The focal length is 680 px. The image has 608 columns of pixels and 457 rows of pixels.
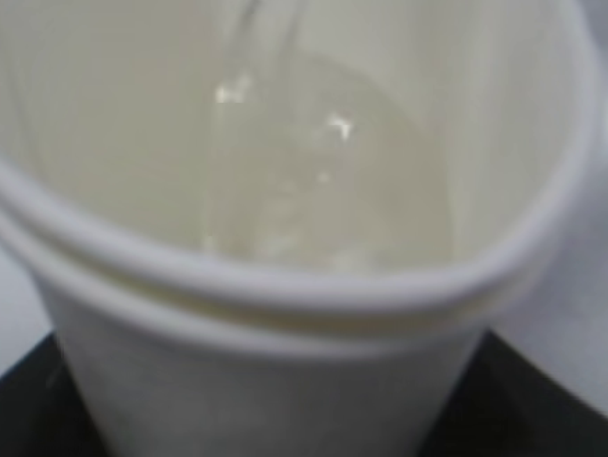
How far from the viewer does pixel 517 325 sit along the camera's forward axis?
0.178 metres

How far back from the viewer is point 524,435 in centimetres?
7.8

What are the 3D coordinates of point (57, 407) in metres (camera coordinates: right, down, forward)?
(-0.030, 0.022, 0.083)

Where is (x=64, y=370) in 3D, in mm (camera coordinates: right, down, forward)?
(-31, 19, 89)

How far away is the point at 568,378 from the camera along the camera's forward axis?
17.0 cm

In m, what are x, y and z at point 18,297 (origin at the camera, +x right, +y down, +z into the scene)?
(-0.076, 0.018, 0.180)

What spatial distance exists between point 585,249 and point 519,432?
5.11 inches

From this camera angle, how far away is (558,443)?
0.076 meters

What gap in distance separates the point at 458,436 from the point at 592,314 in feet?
0.331

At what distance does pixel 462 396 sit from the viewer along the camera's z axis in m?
0.093

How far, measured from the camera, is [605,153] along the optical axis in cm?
21.9

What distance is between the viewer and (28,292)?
0.181m

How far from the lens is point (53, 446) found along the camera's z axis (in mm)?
81

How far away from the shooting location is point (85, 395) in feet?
0.308
